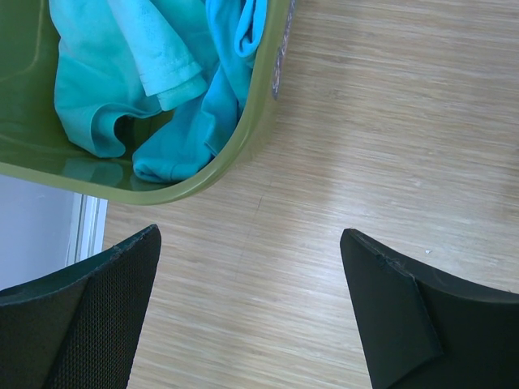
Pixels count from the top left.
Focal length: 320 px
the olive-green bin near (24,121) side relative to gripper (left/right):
left
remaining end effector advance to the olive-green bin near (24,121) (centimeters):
16.6
